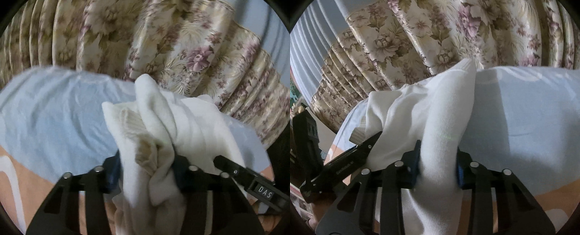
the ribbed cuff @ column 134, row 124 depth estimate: 12.2cm
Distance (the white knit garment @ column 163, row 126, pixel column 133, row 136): 3.6cm
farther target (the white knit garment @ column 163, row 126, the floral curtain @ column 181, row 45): The floral curtain
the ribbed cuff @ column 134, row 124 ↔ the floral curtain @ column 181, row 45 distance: 42.9cm
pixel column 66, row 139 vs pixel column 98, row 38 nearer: Pixel column 66, row 139
